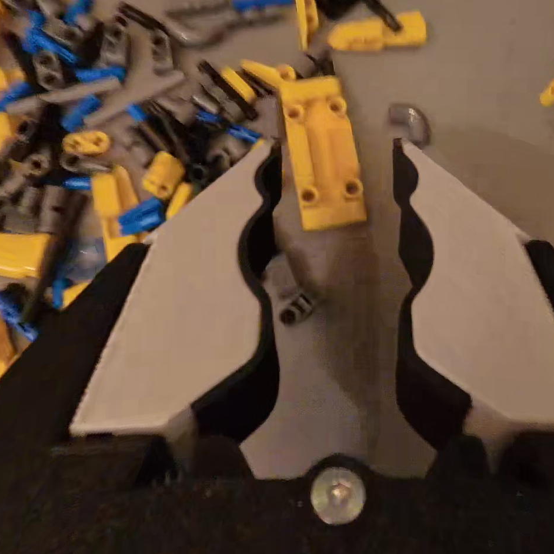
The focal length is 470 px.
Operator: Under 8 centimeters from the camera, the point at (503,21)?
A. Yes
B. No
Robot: B
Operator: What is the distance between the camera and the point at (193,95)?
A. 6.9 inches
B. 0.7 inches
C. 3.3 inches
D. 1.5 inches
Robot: A
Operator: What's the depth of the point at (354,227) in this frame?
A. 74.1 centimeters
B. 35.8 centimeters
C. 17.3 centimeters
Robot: C
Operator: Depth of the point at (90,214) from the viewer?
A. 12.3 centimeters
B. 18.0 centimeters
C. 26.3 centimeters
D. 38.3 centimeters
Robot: B
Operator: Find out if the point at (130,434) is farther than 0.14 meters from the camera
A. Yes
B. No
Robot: B
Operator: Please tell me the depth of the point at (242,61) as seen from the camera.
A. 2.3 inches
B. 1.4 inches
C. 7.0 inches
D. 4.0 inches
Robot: C
